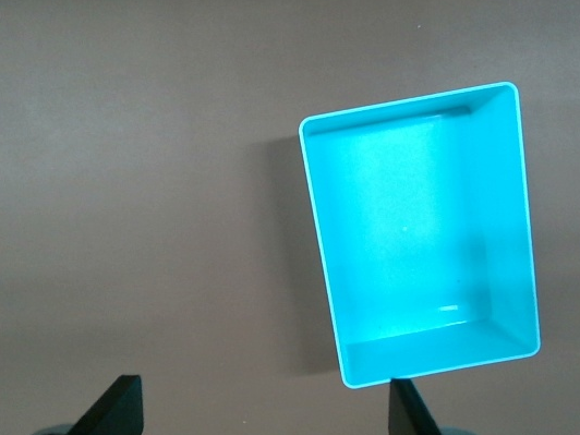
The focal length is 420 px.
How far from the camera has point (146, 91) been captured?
55.5 centimetres

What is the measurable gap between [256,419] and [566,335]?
46.6cm

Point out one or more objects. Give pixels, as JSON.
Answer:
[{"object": "bin", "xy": [324, 244]}]

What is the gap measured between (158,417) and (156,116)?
42.7 cm

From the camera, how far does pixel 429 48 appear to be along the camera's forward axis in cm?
54.9

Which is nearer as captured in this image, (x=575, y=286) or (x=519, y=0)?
(x=519, y=0)

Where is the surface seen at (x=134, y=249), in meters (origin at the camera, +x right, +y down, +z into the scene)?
(-0.212, 0.044, 0.578)

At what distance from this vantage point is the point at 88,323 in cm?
59.0

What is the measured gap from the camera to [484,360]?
0.489 meters

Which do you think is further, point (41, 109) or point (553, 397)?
point (553, 397)

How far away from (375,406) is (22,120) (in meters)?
0.625

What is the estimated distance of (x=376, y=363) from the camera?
0.527m

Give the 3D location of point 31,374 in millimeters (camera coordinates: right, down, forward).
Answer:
(-372, 225, 599)

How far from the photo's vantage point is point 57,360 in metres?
0.596

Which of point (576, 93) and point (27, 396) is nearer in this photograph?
point (576, 93)

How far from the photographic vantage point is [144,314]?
1.930 ft

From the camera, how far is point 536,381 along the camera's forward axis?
1.964 feet

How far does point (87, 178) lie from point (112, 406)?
1.655ft
